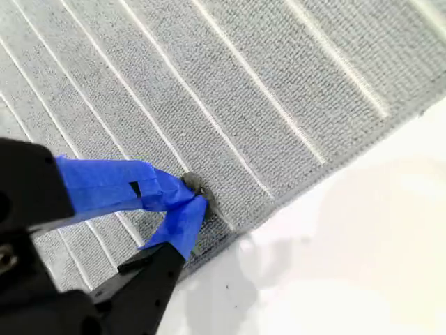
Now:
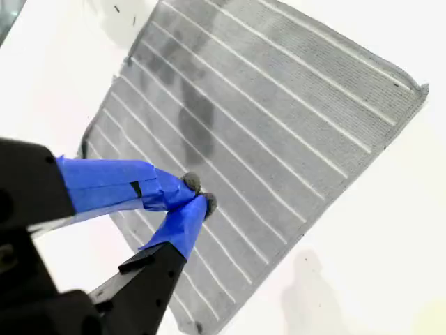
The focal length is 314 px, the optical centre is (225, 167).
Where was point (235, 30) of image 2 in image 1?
out of view
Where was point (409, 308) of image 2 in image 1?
out of view
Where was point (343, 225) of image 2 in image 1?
[304, 216]
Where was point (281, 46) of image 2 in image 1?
out of view
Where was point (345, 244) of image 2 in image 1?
[300, 247]
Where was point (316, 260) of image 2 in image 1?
[249, 261]
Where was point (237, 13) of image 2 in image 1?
out of view
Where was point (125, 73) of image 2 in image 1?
out of view
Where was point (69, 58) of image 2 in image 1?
out of view
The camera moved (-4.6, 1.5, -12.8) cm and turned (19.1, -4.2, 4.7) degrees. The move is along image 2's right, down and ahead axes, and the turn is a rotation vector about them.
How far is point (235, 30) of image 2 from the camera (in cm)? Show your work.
Match in image 1: out of view, so can't triangulate
Estimated depth ≈ 31.5 cm
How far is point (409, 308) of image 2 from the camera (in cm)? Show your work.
Match in image 1: out of view, so can't triangulate
Estimated depth ≈ 21.9 cm
